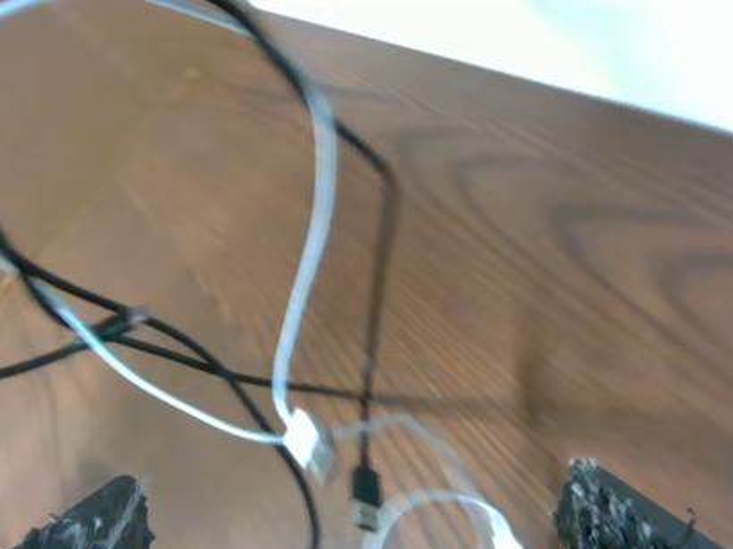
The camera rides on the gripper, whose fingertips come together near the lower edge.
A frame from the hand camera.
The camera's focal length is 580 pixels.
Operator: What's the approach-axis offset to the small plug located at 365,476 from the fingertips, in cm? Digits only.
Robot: 26.6
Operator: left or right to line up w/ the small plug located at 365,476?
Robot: right
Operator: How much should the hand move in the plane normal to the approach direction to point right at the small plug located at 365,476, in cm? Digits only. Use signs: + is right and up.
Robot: 1.8, -20.9
